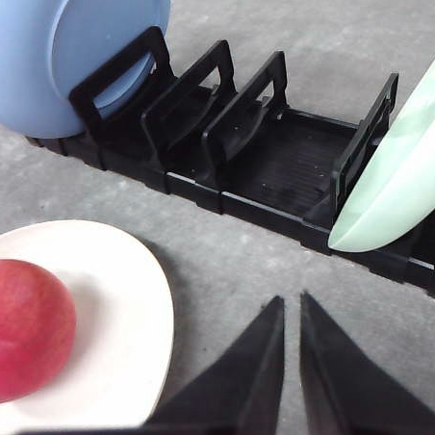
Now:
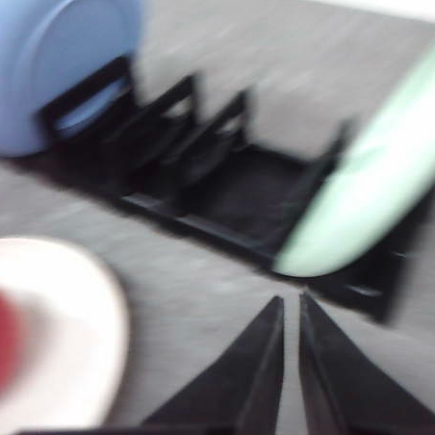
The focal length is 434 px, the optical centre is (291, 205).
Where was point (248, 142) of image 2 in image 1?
[288, 109]
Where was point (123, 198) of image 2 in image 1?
[167, 174]
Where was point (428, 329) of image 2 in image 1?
out of view
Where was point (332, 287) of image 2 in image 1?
[387, 259]
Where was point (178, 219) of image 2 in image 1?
[223, 193]
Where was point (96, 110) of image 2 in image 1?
[132, 85]
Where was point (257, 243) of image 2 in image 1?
[305, 216]
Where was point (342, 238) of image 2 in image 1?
[400, 208]
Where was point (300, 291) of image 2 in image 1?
[353, 264]
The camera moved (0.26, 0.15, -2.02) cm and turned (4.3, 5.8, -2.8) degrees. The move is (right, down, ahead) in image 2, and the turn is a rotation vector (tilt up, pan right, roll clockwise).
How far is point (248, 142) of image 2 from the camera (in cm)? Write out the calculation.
Same point in image 1: (288, 109)
Lens distortion: small
With the camera's turn undone = (288, 109) rotated by (-4.3, -5.8, 2.8) degrees = (248, 141)
Shift in y = 141 - 142 = -1 px, too small to triangulate
Depth ~ 39.4 cm
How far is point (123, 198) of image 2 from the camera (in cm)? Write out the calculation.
Same point in image 1: (167, 174)
Lens distortion: small
With the camera's turn undone = (167, 174) rotated by (-4.3, -5.8, 2.8) degrees = (119, 199)
Shift in x = 119 - 123 = -4 px, too small to triangulate
Depth ~ 34.7 cm
